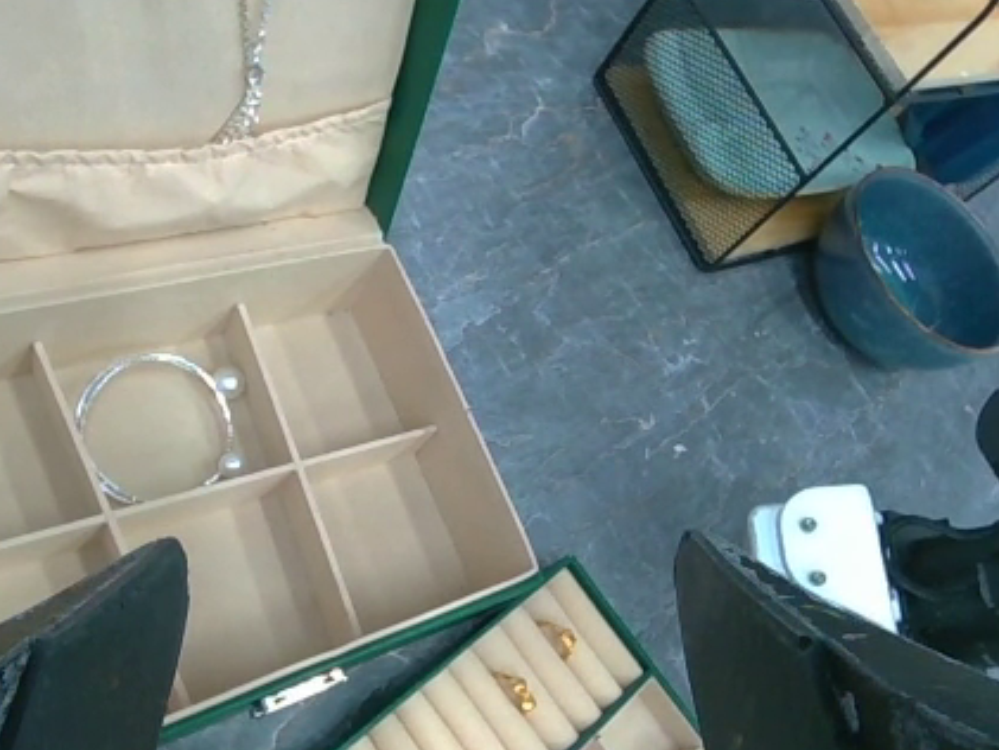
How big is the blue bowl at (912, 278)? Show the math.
Real span ≈ 13.4 cm
Edges: (862, 182), (953, 364)
Span in pixels = √((953 - 862)² + (364 - 182)²) = 203 px
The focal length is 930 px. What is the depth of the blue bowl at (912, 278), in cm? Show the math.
Distance from the camera = focal length × real span / span in pixels = 930 × 13.4 / 203 = 61.4 cm
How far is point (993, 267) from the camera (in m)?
0.623
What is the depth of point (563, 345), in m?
0.527
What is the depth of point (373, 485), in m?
0.440
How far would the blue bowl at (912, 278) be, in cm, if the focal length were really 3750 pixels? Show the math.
Distance from the camera = focal length × real span / span in pixels = 3750 × 13.4 / 203 = 247.5 cm
